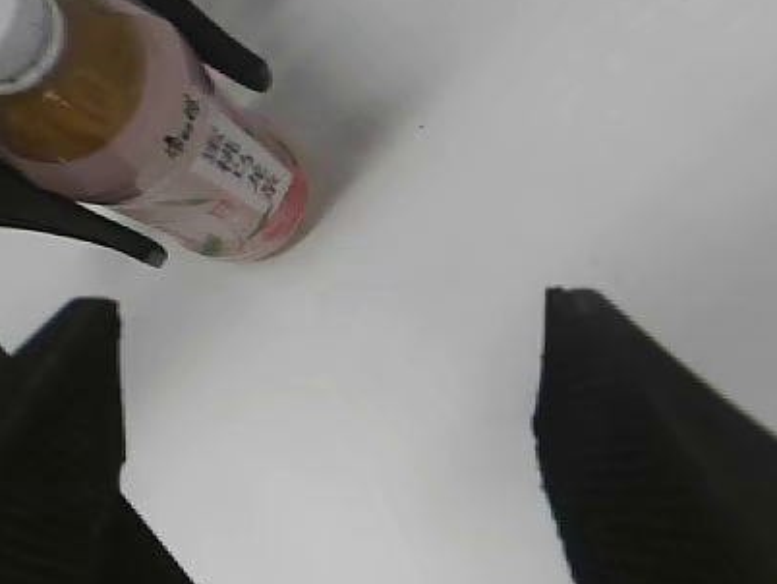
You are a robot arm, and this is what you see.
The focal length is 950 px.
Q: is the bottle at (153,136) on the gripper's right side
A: No
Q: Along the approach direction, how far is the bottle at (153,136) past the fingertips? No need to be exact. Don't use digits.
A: Six inches
